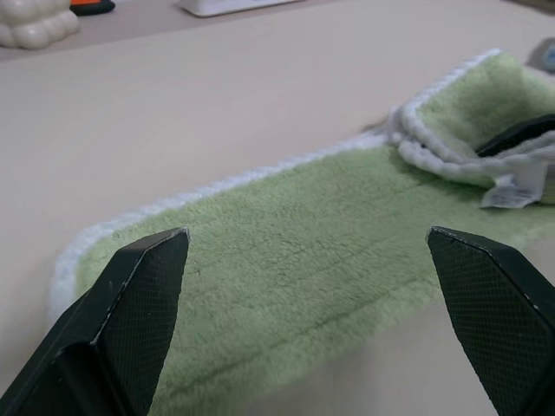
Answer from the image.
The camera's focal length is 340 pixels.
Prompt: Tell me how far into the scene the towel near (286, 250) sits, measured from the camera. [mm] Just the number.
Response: 151

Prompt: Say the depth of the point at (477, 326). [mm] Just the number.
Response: 78

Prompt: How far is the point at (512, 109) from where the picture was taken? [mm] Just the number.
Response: 222

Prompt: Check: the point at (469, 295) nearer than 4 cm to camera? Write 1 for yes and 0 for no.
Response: 0

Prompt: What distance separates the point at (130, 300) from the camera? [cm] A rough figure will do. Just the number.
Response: 7

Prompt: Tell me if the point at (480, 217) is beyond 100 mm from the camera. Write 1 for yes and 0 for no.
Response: 1

